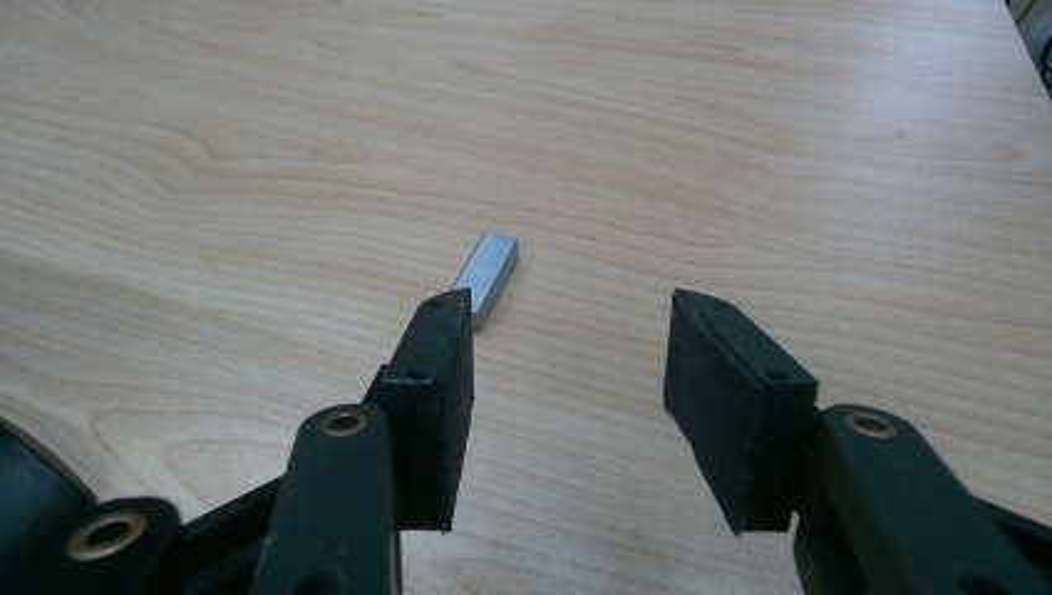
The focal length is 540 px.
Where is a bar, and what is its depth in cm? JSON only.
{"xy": [490, 278], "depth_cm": 17.6}
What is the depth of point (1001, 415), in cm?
14.9
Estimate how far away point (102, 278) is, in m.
0.195
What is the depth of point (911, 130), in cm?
23.6
